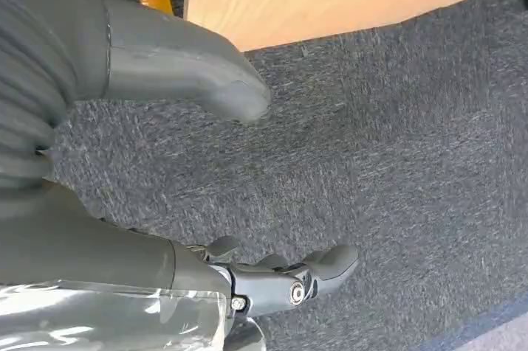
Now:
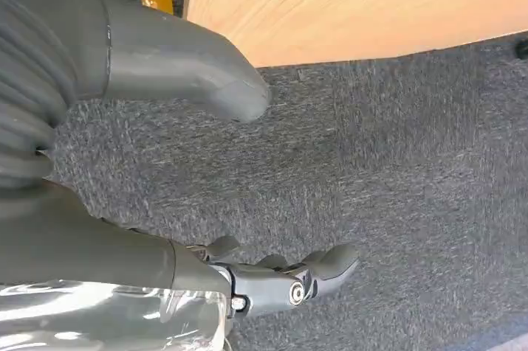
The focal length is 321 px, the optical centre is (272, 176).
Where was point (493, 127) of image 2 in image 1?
[507, 85]
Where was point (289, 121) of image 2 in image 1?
[297, 100]
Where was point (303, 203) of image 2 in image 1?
[319, 182]
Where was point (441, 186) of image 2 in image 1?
[459, 152]
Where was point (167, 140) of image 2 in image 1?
[177, 131]
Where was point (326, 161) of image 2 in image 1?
[339, 136]
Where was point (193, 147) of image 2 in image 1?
[204, 136]
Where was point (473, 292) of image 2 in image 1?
[502, 257]
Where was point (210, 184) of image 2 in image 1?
[225, 172]
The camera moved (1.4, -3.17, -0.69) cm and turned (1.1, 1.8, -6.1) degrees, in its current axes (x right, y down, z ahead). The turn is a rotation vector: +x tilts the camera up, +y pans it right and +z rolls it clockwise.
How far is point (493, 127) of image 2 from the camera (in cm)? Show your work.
Match in image 1: (507, 85)
Lens distortion: small
With the camera's turn undone = (507, 85) rotated by (-1.1, -1.8, 6.1) degrees = (499, 118)
Disparity in y = 118 - 127 = -9 px, too small to triangulate
Depth: about 108.7 cm
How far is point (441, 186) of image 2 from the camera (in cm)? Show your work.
Match in image 1: (459, 152)
Lens distortion: small
With the camera's turn undone = (459, 152) rotated by (-1.1, -1.8, 6.1) degrees = (447, 178)
Disparity in y = 178 - 186 = -8 px, too small to triangulate
Depth: about 107.2 cm
